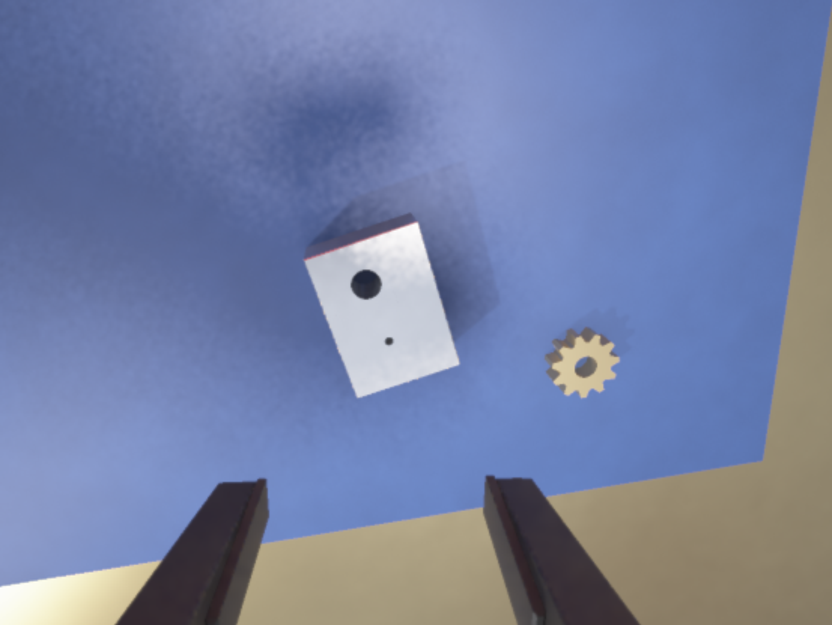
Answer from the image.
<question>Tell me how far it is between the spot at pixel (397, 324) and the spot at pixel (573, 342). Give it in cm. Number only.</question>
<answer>9</answer>
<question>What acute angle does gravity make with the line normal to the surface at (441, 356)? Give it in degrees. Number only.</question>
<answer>0</answer>
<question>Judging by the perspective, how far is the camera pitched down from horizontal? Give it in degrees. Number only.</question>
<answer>69</answer>
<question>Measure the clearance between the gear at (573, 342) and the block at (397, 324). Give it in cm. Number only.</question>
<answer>5</answer>
